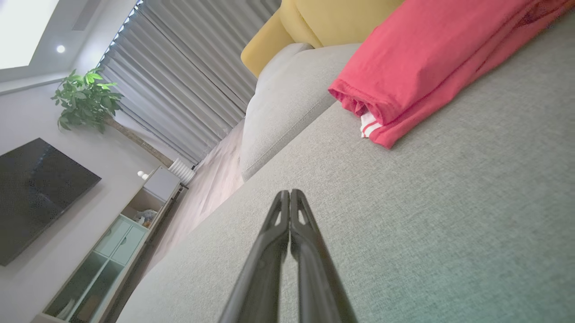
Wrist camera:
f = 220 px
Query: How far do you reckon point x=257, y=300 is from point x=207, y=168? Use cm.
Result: About 320 cm.
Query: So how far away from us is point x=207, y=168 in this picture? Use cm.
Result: About 306 cm.
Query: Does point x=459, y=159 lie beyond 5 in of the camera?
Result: Yes.
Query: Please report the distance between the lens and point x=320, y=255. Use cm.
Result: About 7 cm.
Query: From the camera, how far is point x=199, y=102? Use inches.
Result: About 139 in.
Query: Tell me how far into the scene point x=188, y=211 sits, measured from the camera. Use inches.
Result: About 89 in.
